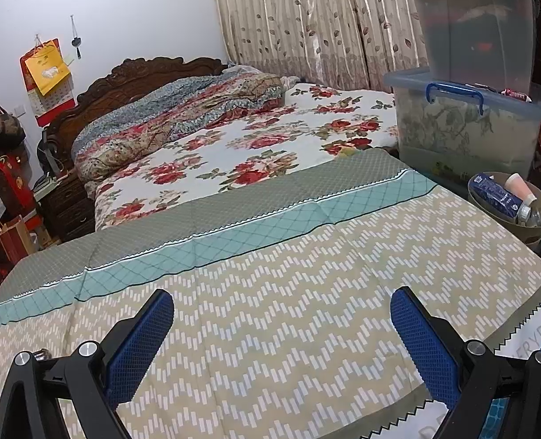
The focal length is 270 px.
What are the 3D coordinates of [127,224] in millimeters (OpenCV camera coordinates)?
(-336, 12, 575)

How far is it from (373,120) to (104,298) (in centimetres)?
111.0

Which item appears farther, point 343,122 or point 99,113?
point 99,113

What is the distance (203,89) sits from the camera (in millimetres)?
1865

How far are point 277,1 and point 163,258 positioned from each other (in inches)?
73.75

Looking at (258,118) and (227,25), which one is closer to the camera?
(258,118)

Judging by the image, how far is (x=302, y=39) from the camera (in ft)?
4.90

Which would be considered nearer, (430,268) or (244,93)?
(430,268)

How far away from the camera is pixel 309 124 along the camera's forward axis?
114.5 cm

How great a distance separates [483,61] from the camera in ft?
1.39

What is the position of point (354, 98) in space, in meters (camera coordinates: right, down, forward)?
(0.435, -0.633, 1.273)

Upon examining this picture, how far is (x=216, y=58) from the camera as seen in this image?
87.62 inches

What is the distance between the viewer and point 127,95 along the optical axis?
1.86 m

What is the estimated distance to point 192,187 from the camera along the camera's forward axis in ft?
2.68

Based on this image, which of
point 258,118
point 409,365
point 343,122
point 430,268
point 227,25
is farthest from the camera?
point 227,25

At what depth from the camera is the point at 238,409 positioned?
21.2 cm

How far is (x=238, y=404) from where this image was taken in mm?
216

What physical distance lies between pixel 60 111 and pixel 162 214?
1971 millimetres

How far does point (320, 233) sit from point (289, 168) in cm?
42.4

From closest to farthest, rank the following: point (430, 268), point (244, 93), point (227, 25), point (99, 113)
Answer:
1. point (430, 268)
2. point (244, 93)
3. point (99, 113)
4. point (227, 25)

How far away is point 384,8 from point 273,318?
4.824ft

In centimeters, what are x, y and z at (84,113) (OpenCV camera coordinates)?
(-150.5, -84.8, 169.5)

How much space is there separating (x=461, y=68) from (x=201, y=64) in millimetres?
2246
